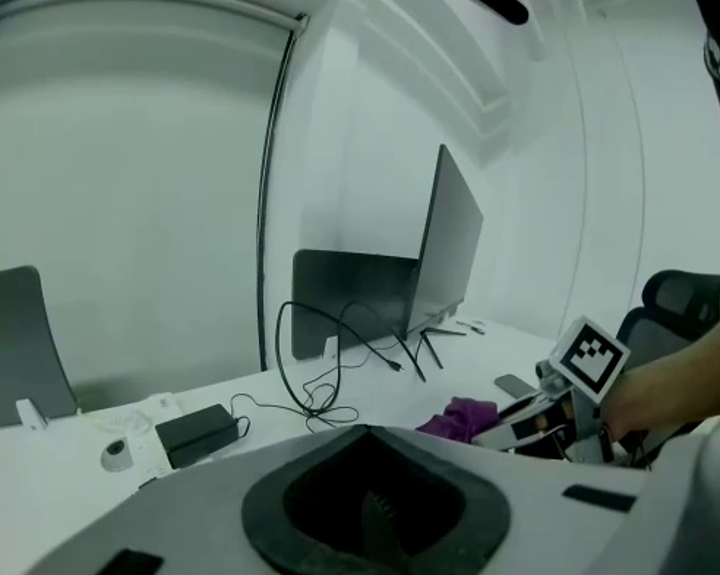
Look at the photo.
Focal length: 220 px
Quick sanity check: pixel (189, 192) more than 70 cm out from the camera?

no

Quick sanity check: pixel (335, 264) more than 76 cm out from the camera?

no

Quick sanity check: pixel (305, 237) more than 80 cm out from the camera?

no

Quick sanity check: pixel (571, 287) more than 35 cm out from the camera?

yes

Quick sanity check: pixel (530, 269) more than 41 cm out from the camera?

yes

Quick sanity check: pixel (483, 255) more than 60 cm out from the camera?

yes

